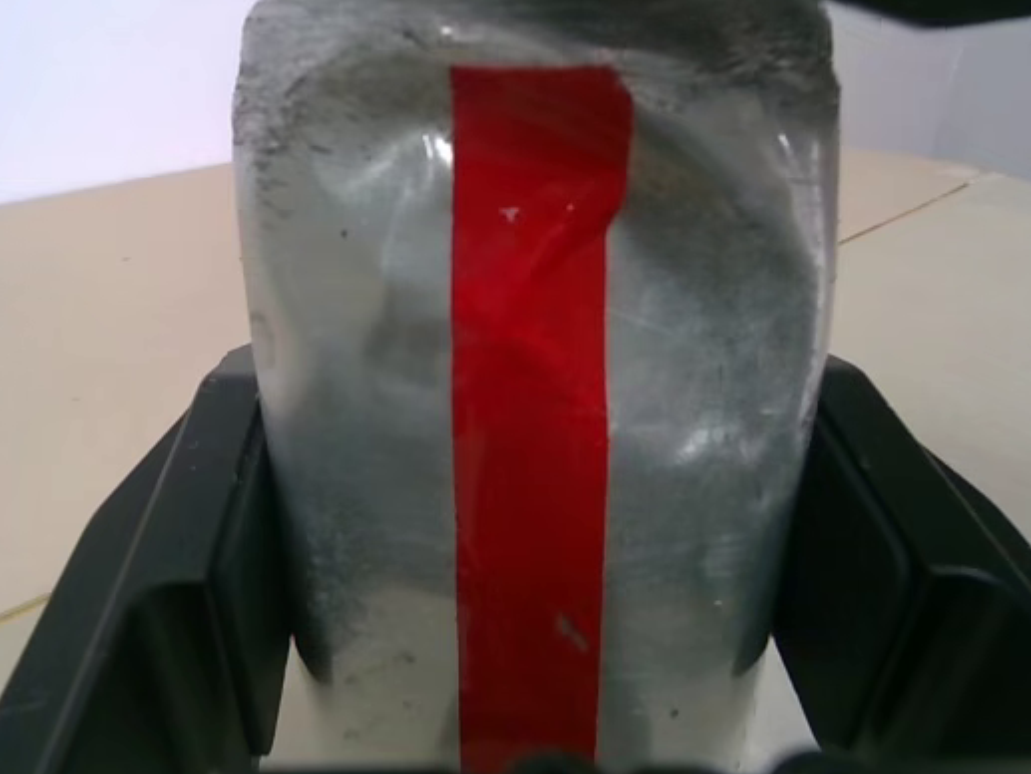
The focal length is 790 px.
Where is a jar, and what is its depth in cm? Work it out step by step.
Position in the image: (537, 366)
Edge pixels: (250, 301), (829, 293)
Size in pixels = sqrt((829 - 250)^2 + (301 - 293)^2) = 579 px
Actual size: about 4.5 cm
Depth = focal length * actual size / size in pixels = 790 * 4.5 / 579 = 6.1 cm
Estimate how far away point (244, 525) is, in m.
0.063
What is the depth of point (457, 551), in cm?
6.3
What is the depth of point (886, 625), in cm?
6.0
